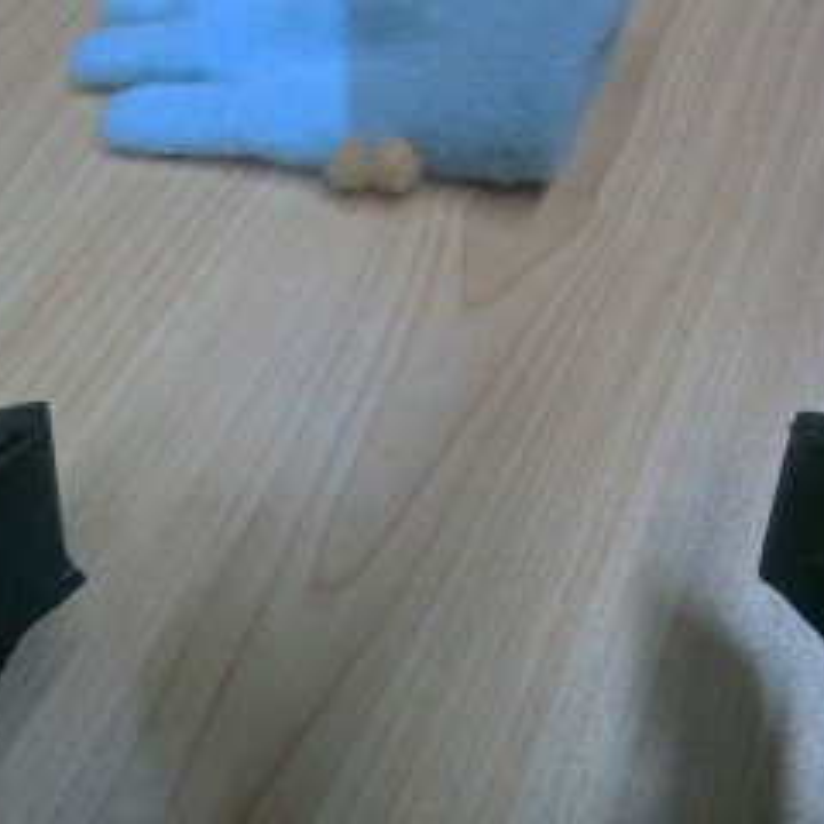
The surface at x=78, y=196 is 0.000 meters above the tabletop.
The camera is 0.110 meters above the tabletop.
